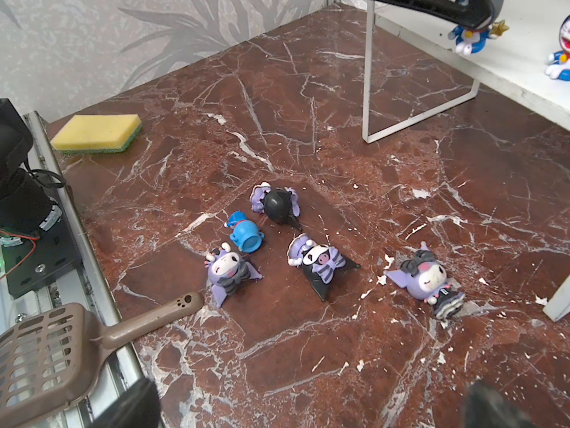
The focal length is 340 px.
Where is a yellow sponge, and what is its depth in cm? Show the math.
Position in the image: (98, 133)
Endpoints: (55, 134), (138, 133)
Size in the image = √((138 - 55)² + (134 - 133)²) = 83 px
Physical size ≈ 12.9 cm
Distance from the camera = focal length · physical size / size in the image = 340 · 12.9 / 83 = 52.8 cm
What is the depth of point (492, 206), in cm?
38.6
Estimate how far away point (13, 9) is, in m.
0.557
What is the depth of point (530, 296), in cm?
31.3
